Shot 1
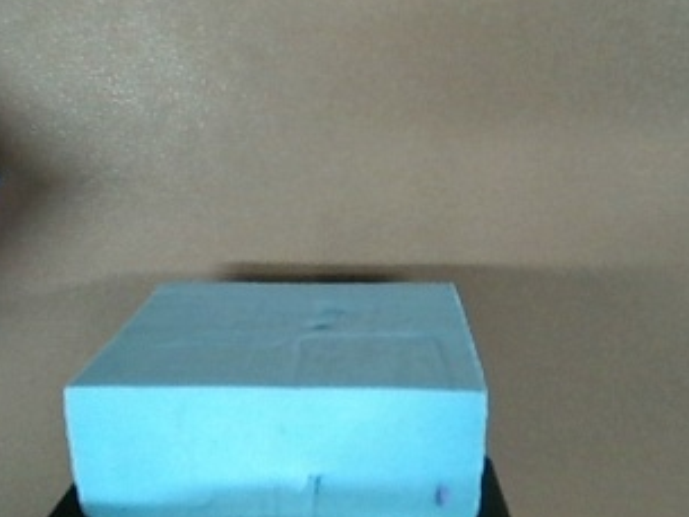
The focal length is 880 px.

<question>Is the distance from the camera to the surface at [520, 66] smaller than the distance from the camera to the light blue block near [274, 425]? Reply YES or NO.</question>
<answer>NO</answer>
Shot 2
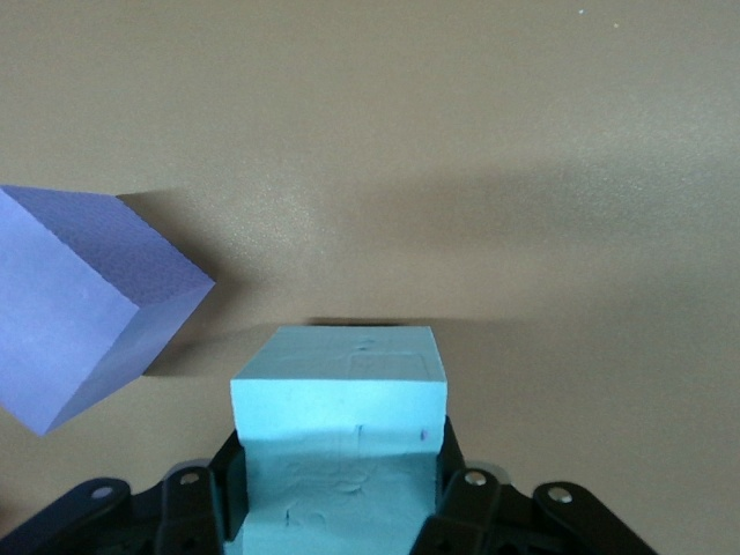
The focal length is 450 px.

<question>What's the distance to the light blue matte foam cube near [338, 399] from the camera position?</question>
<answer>It's roughly 12.7 centimeters from the lens.</answer>
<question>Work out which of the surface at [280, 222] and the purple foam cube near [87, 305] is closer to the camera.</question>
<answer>It looks like the purple foam cube near [87, 305] is nearer.</answer>
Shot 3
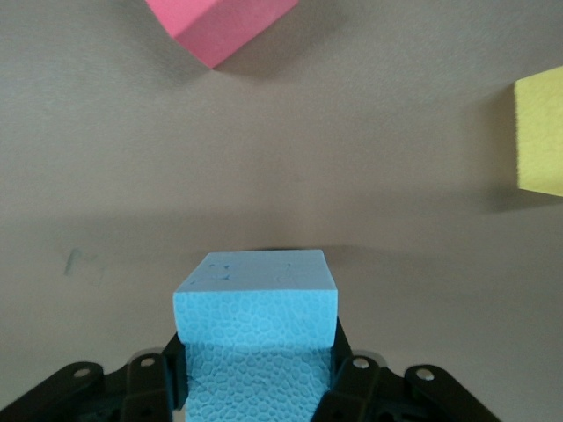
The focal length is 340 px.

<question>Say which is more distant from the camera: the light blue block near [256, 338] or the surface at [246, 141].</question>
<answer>The surface at [246, 141] is deeper.</answer>
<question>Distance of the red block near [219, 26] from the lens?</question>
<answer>Looks like 14.6 centimeters.</answer>
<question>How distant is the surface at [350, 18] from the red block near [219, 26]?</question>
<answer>7.4 centimeters</answer>
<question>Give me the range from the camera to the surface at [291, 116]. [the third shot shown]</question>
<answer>18.9 centimeters from the camera.</answer>
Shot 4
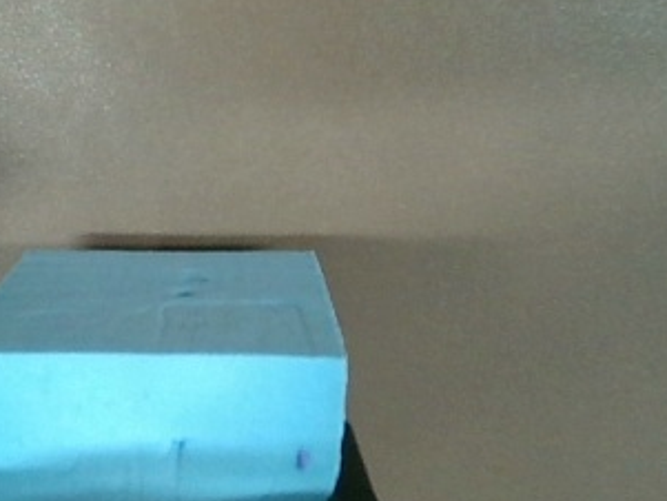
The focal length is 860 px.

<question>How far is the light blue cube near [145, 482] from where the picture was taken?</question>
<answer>Roughly 13.1 centimeters.</answer>
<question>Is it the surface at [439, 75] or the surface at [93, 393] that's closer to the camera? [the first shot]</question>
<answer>That's the surface at [93, 393].</answer>
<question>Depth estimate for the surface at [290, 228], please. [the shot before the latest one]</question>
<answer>It's 20.4 centimeters away.</answer>
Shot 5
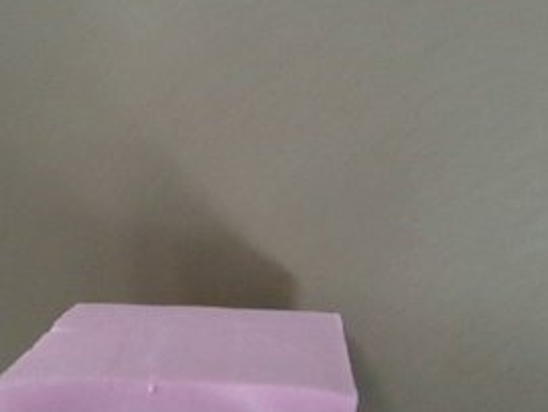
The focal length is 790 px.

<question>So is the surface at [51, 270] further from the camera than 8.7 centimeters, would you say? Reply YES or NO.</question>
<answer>YES</answer>
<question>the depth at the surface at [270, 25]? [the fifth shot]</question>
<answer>Roughly 19.4 centimeters from the viewpoint.</answer>
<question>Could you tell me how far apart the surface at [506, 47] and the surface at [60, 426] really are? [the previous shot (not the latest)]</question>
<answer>Approximately 12.4 centimeters.</answer>
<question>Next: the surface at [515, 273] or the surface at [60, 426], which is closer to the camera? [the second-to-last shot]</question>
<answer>I'd say the surface at [60, 426].</answer>
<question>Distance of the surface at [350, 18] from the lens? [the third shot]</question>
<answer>The surface at [350, 18] sits about 17.8 centimeters away.</answer>
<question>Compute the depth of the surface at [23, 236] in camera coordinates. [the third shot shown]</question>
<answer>21.6 centimeters.</answer>
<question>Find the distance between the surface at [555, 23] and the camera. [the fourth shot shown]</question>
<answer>The surface at [555, 23] sits about 19.2 centimeters away.</answer>
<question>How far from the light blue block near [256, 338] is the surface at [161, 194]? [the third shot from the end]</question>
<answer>Best guess: 11.5 centimeters.</answer>
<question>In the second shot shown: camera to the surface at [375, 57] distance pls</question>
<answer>Looks like 18.3 centimeters.</answer>
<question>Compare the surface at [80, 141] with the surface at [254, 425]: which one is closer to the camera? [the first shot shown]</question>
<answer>That's the surface at [254, 425].</answer>
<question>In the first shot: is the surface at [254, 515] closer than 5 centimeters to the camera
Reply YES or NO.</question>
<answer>NO</answer>
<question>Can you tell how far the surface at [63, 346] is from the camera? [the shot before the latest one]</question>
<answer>12.7 centimeters, roughly.</answer>
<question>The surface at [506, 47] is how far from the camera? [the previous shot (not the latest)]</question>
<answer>Around 19.2 centimeters.</answer>
